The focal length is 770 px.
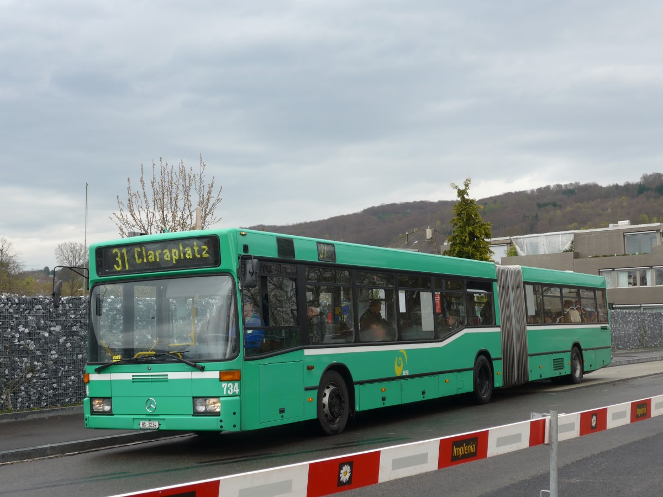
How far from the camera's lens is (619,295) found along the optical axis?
6694 cm

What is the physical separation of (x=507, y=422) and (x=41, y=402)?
27.9 feet

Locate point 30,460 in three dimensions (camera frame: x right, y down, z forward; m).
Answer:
(-3.86, 2.72, 9.94)

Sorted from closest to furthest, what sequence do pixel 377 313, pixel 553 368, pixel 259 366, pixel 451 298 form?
1. pixel 259 366
2. pixel 377 313
3. pixel 451 298
4. pixel 553 368

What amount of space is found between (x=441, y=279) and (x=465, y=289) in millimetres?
1136

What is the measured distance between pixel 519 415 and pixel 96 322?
7185 mm

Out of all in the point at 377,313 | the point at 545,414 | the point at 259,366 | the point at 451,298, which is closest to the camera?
the point at 545,414

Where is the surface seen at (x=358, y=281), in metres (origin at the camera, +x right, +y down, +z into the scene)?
(0.43, 0.52, 12.06)

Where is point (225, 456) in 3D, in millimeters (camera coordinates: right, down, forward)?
(-1317, 2582, 9594)

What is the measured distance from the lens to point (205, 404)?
30.1ft

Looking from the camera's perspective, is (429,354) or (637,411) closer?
(637,411)

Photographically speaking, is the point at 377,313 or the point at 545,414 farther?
the point at 377,313

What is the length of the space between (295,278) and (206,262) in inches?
60.7

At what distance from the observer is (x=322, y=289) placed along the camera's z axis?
11.2 m

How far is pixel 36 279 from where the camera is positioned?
6125 centimetres

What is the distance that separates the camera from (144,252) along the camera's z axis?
10047mm

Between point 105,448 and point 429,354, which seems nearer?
point 105,448

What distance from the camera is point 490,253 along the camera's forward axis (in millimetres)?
38562

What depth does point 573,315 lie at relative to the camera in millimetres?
20219

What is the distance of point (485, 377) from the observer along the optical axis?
15992 mm

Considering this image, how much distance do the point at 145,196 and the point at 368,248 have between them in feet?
55.7

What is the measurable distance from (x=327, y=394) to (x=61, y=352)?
20.8 ft

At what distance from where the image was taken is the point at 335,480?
410 centimetres
